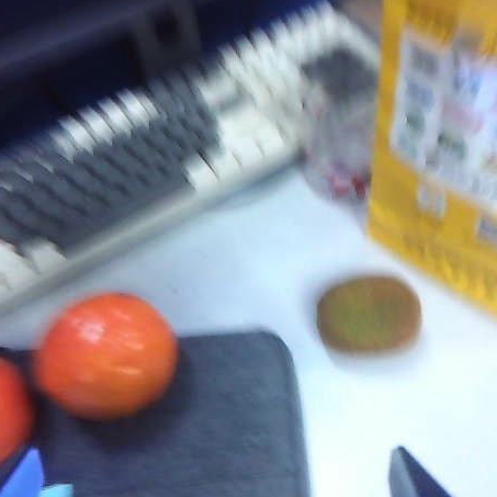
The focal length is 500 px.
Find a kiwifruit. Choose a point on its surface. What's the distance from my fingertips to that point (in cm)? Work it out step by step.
Where the fingertips would meet: at (211, 453), depth ≈ 9.5 cm
Kiwifruit: at (369, 314), depth ≈ 32.3 cm
Forward = object depth − fingertip depth = 32.3 − 9.5 = 22.8 cm
Right of the fingertips ≈ 8.0 cm
Down from the fingertips ≈ 0.1 cm
Total distance = √(forward² + right² + down²) = √(22.8² + 8.0² + 0.1²) = 24.2 cm
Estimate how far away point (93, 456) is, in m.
0.309
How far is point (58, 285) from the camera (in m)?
0.423
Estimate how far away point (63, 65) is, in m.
0.480
